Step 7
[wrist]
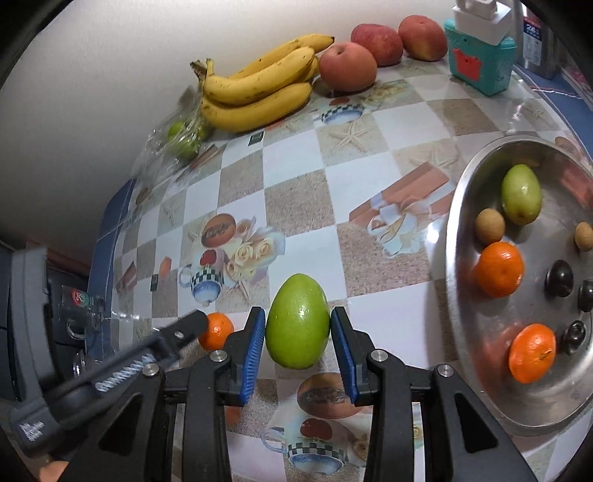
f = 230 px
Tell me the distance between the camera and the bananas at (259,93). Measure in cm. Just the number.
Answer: 22.8
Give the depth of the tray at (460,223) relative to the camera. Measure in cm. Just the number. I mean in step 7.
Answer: 11.4
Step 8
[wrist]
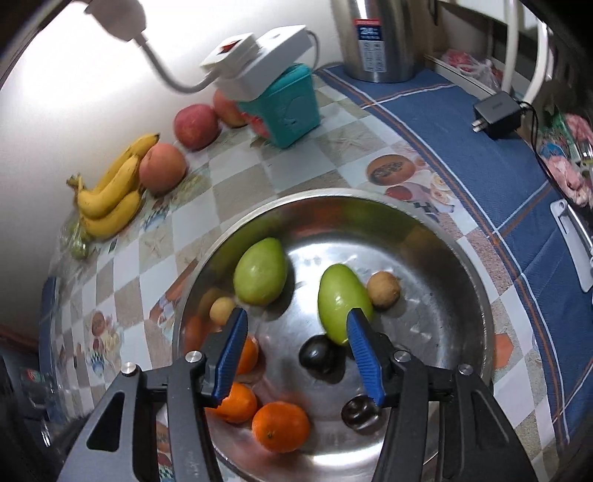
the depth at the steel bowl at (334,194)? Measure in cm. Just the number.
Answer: 16.5
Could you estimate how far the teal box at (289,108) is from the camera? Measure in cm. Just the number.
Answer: 20.2
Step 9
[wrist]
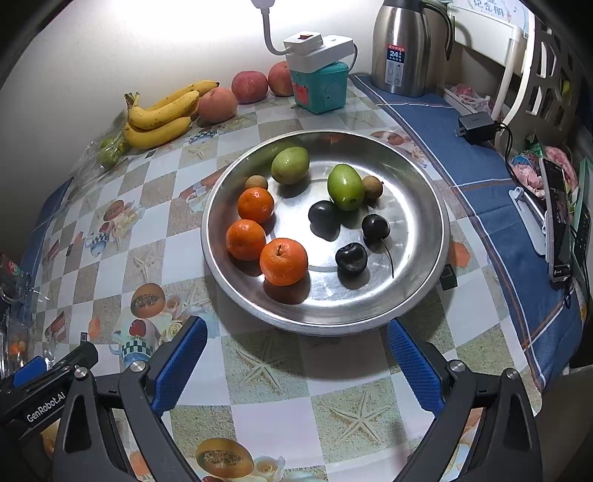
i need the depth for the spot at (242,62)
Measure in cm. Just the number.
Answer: 34.3
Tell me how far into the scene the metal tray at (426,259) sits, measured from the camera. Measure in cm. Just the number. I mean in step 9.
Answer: 17.4
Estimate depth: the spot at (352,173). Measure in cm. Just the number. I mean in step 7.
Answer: 19.1
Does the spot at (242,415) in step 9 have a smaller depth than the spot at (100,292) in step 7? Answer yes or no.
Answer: Yes.
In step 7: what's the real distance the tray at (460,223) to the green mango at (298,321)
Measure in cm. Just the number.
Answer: 11.5
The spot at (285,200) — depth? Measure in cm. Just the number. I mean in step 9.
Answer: 23.9
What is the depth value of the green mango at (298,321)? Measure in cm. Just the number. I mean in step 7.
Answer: 11.1
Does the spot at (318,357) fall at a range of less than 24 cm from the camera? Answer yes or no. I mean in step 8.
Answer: Yes.
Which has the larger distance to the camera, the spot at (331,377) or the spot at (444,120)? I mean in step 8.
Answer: spot at (444,120)
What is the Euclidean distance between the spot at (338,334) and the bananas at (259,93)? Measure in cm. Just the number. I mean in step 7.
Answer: 27.8
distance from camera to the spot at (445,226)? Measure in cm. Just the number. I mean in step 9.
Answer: 16.9
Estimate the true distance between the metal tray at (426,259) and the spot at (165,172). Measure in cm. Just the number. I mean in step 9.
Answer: 36.1
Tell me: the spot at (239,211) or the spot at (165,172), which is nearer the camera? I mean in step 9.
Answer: spot at (239,211)
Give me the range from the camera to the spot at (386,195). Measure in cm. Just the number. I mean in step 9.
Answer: 23.0
